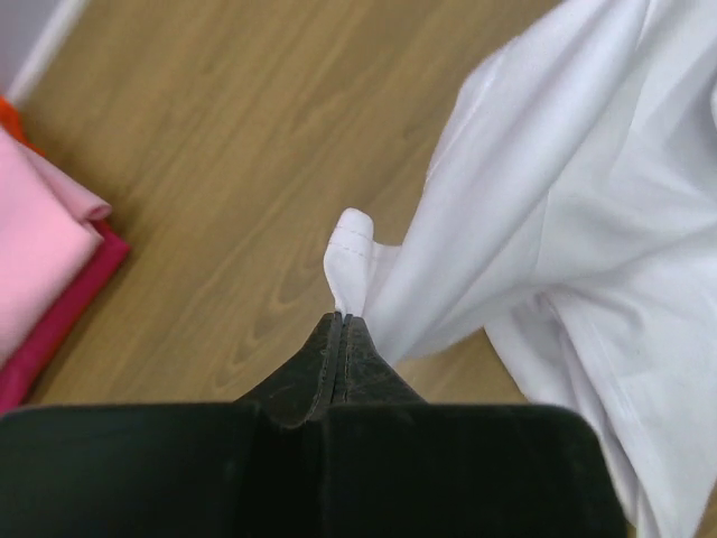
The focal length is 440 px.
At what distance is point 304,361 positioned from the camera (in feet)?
0.330

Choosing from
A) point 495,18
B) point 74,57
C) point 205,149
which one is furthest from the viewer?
point 74,57

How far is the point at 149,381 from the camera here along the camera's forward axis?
361mm

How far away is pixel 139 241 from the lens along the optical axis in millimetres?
364

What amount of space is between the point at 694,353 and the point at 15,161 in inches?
18.21

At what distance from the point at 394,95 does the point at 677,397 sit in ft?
0.847

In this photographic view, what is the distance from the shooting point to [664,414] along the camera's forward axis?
24.2 cm

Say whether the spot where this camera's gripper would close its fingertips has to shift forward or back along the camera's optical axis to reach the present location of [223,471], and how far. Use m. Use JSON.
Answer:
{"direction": "back", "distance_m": 0.115}

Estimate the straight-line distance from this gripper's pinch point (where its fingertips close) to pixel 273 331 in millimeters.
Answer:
197

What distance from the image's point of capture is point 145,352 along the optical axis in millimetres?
362

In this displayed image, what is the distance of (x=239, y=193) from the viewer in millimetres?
343

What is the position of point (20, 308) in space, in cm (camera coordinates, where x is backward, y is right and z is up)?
(-30.8, -24.2, -2.4)

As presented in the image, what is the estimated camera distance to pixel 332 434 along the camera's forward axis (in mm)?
35

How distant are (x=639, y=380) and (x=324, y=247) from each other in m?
0.216

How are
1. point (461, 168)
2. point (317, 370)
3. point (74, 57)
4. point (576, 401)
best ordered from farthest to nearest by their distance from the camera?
point (74, 57)
point (576, 401)
point (461, 168)
point (317, 370)

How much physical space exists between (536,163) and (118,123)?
353 millimetres

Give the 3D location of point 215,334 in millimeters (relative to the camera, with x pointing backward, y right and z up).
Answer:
(-347, -116, -47)

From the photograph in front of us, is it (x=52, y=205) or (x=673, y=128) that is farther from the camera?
(x=52, y=205)

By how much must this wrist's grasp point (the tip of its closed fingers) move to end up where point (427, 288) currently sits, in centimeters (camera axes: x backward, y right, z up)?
(-1.5, 3.0, 1.1)

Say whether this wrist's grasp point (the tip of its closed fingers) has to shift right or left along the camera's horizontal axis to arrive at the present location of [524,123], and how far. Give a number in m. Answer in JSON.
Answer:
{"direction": "right", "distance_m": 0.068}

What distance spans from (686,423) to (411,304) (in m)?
0.193

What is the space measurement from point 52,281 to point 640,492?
1.316 feet

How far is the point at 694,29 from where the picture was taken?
0.747ft

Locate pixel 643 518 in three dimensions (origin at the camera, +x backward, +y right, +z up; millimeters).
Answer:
(-247, 161, -138)

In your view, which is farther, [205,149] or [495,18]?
[205,149]

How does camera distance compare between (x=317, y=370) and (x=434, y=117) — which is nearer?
(x=317, y=370)

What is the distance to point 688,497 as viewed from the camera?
0.239 meters
